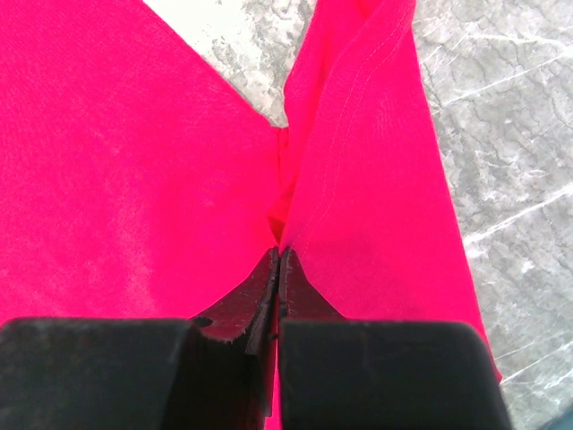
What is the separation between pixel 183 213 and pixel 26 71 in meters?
0.083

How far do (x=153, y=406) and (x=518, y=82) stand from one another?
20.3 centimetres

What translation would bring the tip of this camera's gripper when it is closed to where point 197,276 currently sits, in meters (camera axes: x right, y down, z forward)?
(-0.042, 0.013, 0.025)

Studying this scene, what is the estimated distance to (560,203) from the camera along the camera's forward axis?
0.650ft

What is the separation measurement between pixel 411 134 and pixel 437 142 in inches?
0.59

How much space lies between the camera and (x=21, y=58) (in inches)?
5.40

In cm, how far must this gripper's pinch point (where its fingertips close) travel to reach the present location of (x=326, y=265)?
3.7

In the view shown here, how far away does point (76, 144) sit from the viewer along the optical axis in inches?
5.91

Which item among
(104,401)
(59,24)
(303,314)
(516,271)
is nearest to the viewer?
(104,401)

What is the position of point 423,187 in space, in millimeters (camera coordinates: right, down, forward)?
(64, -13, 175)

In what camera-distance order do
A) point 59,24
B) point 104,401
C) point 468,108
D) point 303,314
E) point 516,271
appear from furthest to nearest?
1. point 516,271
2. point 468,108
3. point 59,24
4. point 303,314
5. point 104,401

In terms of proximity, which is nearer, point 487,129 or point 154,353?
point 154,353

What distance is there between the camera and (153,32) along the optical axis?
140mm

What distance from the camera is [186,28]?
0.141 m

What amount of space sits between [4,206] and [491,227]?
24.2 centimetres

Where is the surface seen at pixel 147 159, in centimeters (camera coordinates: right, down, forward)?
(-6.5, -2.3, 15.5)

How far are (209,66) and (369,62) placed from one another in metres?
0.068

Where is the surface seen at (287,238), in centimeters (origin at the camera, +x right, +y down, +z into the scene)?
(-0.3, 1.2, 16.2)

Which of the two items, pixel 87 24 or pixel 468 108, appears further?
pixel 468 108

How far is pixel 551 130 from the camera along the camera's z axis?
0.182 m

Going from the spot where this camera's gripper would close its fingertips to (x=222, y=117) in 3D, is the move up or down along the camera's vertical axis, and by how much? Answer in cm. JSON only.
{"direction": "up", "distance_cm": 6.0}

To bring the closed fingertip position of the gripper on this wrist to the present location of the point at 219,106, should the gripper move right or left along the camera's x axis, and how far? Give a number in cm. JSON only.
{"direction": "left", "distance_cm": 2.7}

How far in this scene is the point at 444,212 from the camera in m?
0.181

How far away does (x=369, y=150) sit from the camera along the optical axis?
165 millimetres

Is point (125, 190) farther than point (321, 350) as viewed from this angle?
Yes

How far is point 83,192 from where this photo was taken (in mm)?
156

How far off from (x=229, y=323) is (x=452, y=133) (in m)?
0.150
